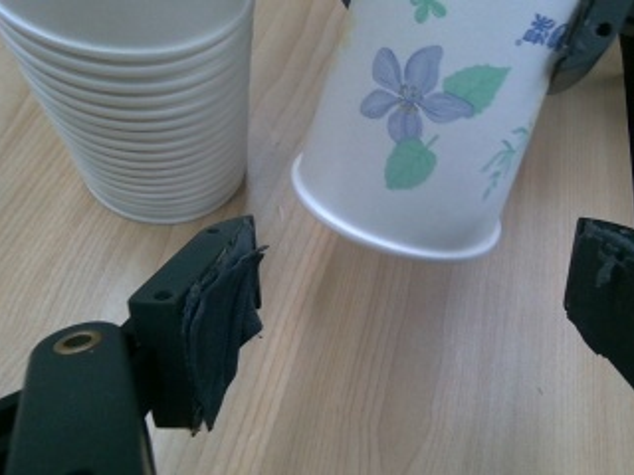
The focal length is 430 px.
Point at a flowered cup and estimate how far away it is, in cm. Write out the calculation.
Location: (403, 173)
Opposite edges: (329, 76), (525, 140)
Size in the image = √((525 − 329)² + (140 − 76)²) = 206 px
Physical size ≈ 5.2 cm
Distance = focal length × physical size / size in the image = 430 × 5.2 / 206 = 10.9 cm
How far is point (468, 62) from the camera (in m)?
0.095
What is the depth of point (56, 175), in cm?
18.7
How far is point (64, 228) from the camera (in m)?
0.178
